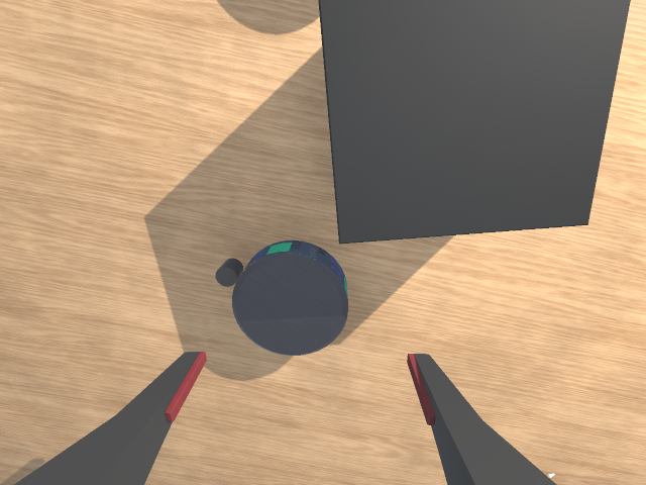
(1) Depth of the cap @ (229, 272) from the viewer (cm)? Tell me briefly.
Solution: Somewhere near 23.6 cm.
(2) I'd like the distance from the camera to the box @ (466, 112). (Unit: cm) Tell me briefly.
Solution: Roughly 13.2 cm from the viewpoint.
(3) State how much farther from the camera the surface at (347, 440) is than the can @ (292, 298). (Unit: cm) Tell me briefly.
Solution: Approximately 9.1 cm.
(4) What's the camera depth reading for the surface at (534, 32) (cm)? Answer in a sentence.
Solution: The depth is 12.2 cm.
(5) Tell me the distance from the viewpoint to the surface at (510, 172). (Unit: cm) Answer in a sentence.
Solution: Its depth is about 14.0 cm.
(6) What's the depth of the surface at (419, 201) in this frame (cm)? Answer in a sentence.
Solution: It's 14.6 cm away.
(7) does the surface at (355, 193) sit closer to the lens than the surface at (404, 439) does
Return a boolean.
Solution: True
